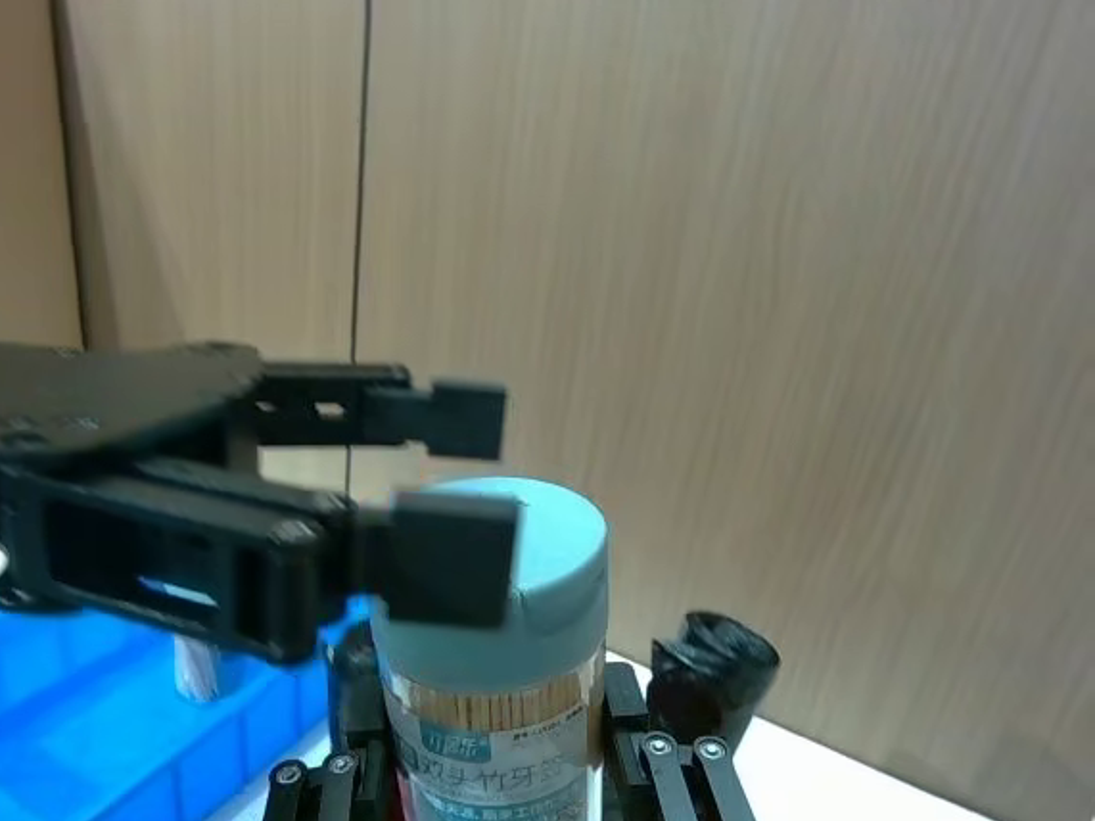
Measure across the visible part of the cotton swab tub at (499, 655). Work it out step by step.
Physical size ≈ 4.0 cm
Edge pixels: (380, 669), (603, 669)
Apparent size = 603 − 380 = 223 px
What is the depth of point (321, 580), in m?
0.099
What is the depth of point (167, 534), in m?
0.101
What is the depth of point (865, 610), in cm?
49.2
